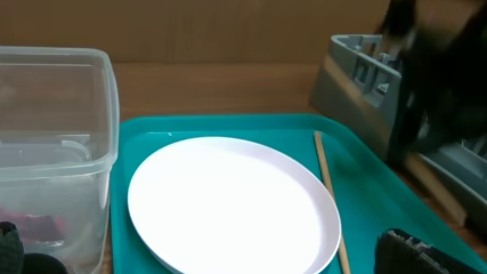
Robot, how far forward along the gripper's axis is the plate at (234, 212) from your fingertips? Tell me briefly.
190 millimeters forward.
Based on this wrist cam shot, is the plate left of where the TCP is now? Answer yes or no.
no
